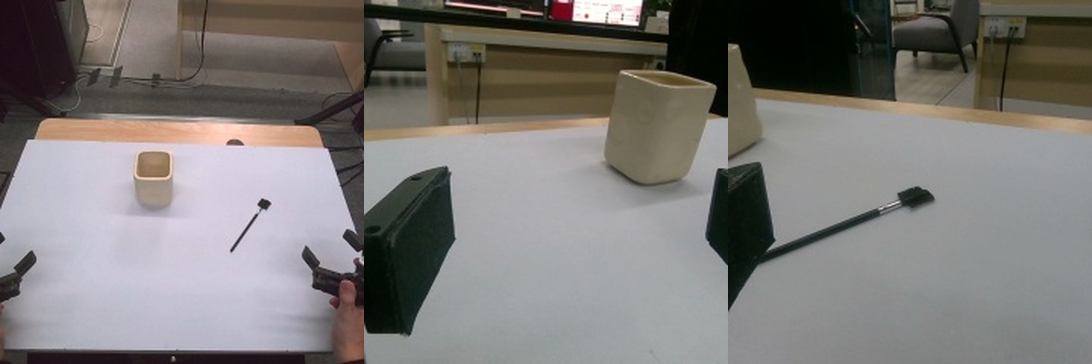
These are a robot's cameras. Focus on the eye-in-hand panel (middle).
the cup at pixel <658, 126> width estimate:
4 inches.
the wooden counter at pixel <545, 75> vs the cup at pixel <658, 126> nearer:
The cup.
